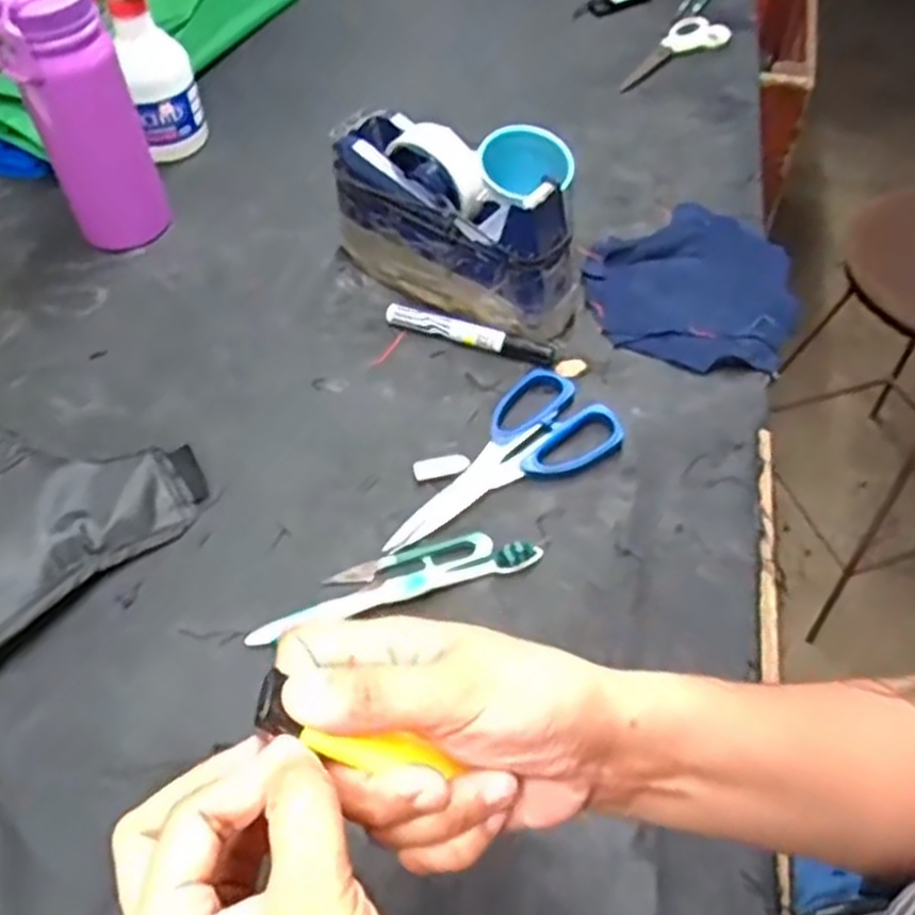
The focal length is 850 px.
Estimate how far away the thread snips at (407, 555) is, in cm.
52.3
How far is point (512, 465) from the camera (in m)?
0.56
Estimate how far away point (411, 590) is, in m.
0.50
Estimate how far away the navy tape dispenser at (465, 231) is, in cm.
65.0
